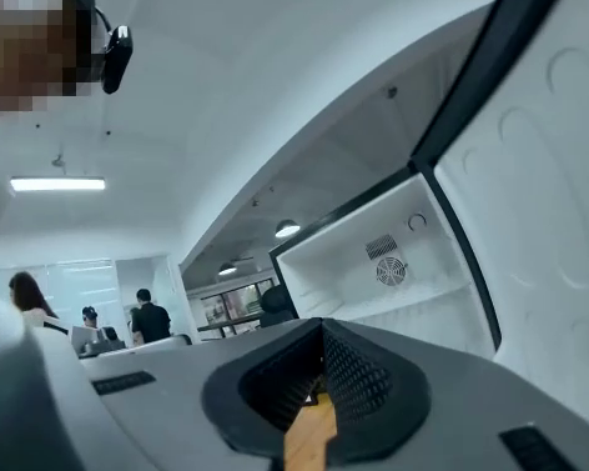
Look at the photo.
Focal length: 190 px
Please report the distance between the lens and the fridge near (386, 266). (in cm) About 47.6 centimetres.
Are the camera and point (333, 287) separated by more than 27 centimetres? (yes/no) Yes.
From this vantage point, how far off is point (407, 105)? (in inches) About 87.7 inches.
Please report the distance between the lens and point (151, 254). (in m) About 2.986 metres.
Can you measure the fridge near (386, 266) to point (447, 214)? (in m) About 0.315 metres.
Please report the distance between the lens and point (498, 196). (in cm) About 10.8 centimetres.
